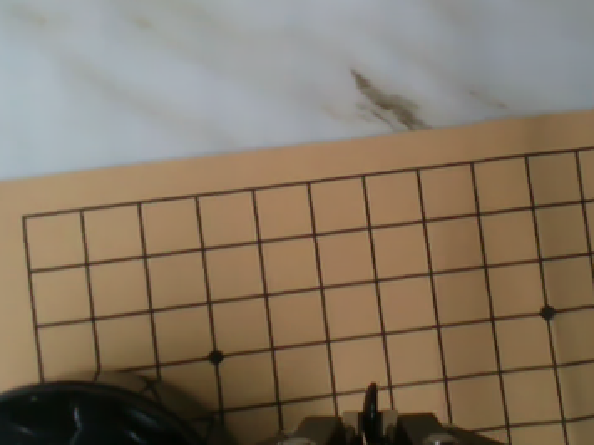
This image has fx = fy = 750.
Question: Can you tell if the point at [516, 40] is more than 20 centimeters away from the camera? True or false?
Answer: true

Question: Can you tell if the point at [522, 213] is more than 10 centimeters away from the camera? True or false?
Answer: true

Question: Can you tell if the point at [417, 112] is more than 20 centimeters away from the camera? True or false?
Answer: true

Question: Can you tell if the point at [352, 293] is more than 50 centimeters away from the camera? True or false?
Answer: false

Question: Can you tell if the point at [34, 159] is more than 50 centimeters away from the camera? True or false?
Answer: false

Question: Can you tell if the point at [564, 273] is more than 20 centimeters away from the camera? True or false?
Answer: true

